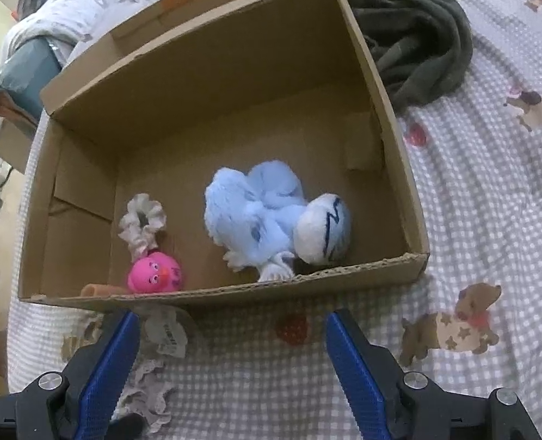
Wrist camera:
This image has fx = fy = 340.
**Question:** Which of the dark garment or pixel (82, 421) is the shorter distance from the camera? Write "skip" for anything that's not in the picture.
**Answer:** pixel (82, 421)

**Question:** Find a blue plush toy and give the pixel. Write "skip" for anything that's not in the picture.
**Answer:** (265, 216)

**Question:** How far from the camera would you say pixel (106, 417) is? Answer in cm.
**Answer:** 7.2

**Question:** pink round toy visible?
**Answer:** yes

